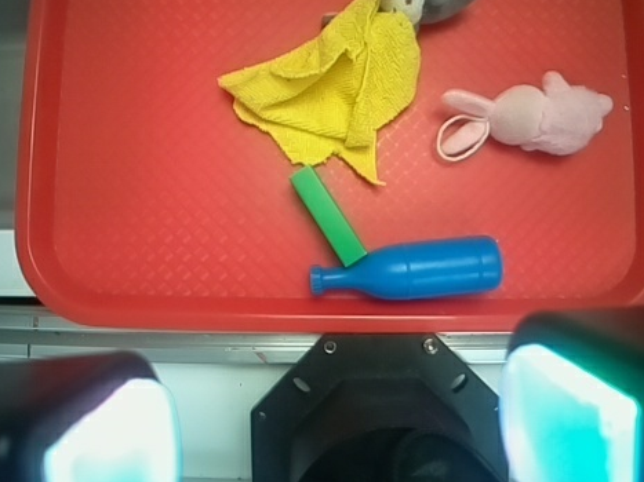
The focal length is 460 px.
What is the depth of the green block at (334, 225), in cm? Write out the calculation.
Actual size ≈ 6.1 cm
Endpoints: (299, 171), (357, 261)
Size in the image = √((357 − 299)² + (261 − 171)²) = 107 px
Depth = focal length × actual size / size in the image = 460 × 6.1 / 107 = 26.2 cm
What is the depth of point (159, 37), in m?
0.28
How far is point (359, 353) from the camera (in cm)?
27.2
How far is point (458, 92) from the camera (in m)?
0.26
